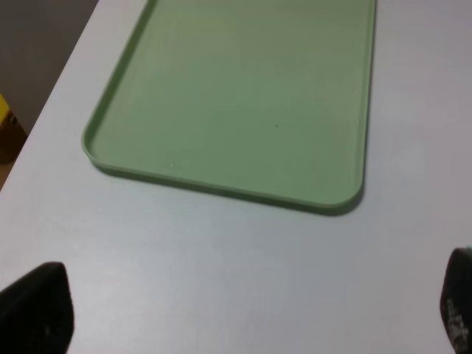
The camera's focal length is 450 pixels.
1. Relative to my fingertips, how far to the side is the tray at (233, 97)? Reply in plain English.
0.8 cm left, roughly.
